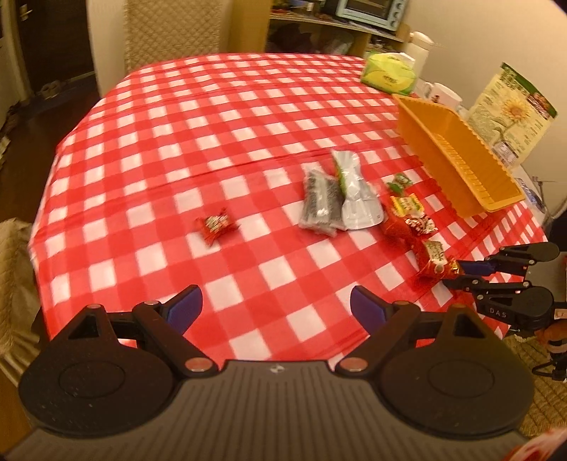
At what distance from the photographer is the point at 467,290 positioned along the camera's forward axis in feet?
0.777

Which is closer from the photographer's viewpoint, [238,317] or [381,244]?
[238,317]

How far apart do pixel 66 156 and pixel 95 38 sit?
3.542ft

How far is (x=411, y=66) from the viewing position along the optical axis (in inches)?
21.07

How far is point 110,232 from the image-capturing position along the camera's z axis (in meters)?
0.241

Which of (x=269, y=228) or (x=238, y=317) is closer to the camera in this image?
(x=238, y=317)

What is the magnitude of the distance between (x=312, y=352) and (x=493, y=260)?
235mm

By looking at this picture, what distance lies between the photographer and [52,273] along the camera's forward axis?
7.93 inches

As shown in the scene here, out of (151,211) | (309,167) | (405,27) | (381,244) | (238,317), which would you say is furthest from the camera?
(405,27)

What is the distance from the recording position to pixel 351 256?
276mm

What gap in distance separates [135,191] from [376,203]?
285 millimetres

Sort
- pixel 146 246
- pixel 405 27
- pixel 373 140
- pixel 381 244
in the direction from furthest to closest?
1. pixel 405 27
2. pixel 373 140
3. pixel 381 244
4. pixel 146 246

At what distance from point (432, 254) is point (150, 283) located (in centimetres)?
29.6

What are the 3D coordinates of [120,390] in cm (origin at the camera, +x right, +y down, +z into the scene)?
(-3.6, 3.8, 4.4)

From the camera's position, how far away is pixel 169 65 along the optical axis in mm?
499

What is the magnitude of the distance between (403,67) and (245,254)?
60.9 cm

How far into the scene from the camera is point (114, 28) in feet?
2.654

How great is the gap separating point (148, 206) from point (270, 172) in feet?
0.496

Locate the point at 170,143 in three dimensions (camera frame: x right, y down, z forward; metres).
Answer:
(-0.149, -0.113, 0.338)

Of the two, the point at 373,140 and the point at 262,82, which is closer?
the point at 373,140

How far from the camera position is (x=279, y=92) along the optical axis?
1.535 feet

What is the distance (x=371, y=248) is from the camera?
287mm

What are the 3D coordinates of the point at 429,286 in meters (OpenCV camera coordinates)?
(0.177, 0.072, 0.264)
